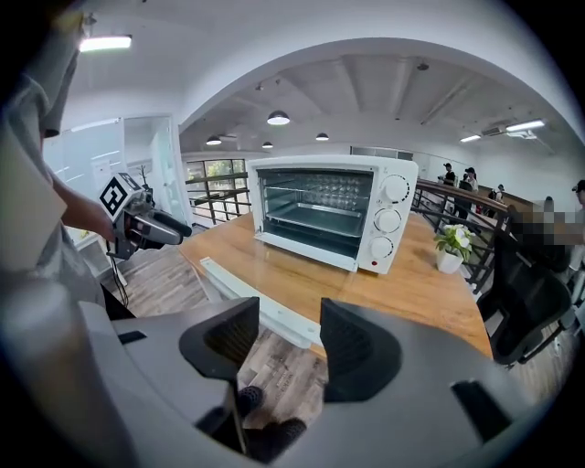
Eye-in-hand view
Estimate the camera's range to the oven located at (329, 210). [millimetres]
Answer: Roughly 545 mm.
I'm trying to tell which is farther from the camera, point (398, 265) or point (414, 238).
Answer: Point (414, 238).
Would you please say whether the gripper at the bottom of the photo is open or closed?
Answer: The gripper is open, with a gap between its two black fingers.
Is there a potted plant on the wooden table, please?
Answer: Yes, there is a small potted plant on the table.
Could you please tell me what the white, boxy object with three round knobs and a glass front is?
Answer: It is a toaster oven.
